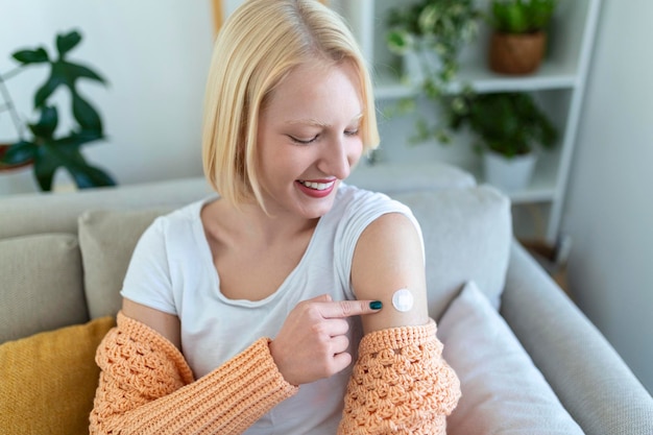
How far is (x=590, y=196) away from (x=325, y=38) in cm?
146

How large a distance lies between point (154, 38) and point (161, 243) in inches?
41.1

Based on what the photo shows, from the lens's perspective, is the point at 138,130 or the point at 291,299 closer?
the point at 291,299

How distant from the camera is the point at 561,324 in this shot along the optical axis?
118 centimetres

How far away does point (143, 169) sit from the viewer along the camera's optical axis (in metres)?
2.03

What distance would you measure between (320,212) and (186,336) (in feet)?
1.14

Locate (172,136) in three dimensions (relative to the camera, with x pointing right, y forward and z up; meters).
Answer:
(-0.57, 1.99, 0.30)

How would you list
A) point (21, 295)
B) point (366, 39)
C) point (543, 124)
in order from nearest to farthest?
point (21, 295) < point (366, 39) < point (543, 124)

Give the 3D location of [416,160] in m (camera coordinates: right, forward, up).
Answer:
(0.38, 2.26, 0.24)

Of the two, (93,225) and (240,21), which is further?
(93,225)

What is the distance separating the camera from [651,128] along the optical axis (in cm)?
154

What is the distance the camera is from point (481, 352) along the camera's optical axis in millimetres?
1125

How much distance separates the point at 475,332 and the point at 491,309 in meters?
0.09

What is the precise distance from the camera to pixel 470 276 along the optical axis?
1.27 meters

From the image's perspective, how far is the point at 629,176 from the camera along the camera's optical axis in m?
1.66

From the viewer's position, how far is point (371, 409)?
2.76 ft

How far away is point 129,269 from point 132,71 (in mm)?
1044

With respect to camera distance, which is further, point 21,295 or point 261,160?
point 21,295

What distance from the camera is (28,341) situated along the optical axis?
1.10 m

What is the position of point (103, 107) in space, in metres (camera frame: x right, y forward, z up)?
(-0.78, 1.88, 0.38)

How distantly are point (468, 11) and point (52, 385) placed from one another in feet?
5.27

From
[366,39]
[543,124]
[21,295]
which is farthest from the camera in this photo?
[543,124]

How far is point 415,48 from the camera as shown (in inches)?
71.5
